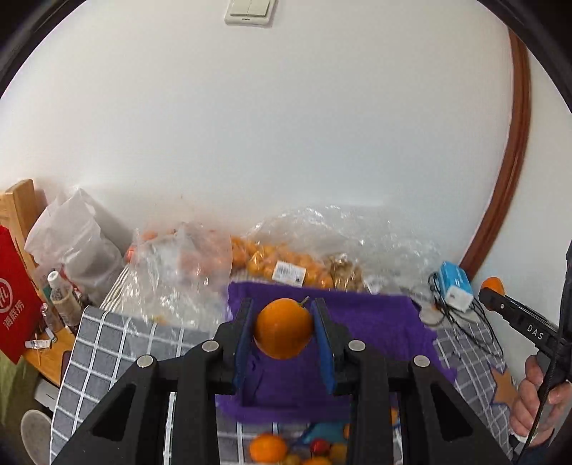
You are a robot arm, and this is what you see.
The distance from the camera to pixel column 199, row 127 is 35.4 cm.
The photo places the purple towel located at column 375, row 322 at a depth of 36.3 cm.
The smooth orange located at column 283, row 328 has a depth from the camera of 9.7 cm.
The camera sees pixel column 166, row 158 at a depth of 37.8 cm.
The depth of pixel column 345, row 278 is 41.9 cm.
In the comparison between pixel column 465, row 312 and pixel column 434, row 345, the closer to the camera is pixel column 434, row 345.
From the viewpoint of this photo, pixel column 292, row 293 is 35.4 cm away.
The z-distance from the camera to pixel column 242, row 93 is 32.6 cm.
